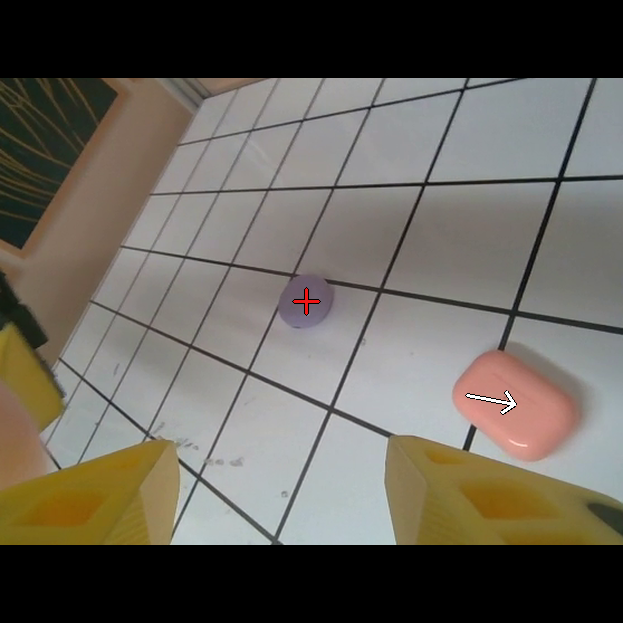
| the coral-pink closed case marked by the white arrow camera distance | 23 cm |
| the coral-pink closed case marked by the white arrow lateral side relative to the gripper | right |
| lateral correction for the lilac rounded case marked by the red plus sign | right |
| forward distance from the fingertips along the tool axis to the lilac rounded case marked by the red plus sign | 26 cm |
